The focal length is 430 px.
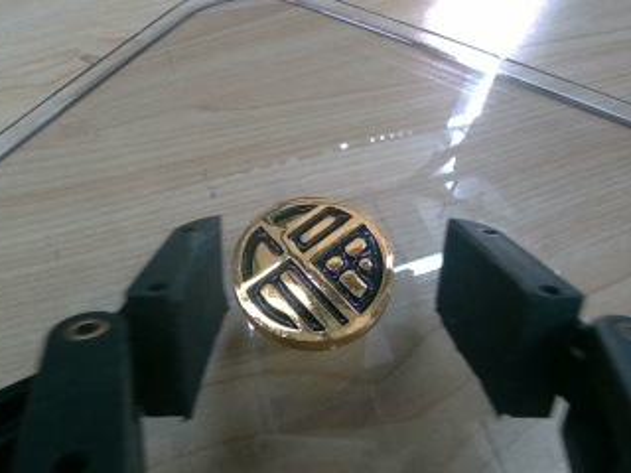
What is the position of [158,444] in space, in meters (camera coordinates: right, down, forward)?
(-0.037, 0.049, 0.098)

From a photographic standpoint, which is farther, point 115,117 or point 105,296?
point 115,117

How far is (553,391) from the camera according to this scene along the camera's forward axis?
7.4 cm

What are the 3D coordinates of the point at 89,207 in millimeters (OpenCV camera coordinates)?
(-72, -9, 132)

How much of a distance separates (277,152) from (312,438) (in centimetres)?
8.9

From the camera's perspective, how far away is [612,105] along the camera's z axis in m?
0.159

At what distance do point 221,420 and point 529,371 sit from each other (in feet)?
0.224

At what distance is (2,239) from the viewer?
126 mm

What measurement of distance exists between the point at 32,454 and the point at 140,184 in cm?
10.5

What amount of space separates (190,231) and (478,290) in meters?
0.059

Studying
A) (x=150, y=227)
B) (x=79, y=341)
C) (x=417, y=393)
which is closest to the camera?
(x=79, y=341)

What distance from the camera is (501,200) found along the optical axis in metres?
0.136

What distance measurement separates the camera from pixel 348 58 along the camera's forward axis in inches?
6.72

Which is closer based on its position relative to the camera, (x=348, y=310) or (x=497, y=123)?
(x=348, y=310)

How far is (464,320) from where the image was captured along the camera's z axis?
89 millimetres

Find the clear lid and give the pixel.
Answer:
(123, 129)

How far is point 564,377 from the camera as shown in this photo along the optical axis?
0.234 ft

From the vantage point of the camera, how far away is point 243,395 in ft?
0.343
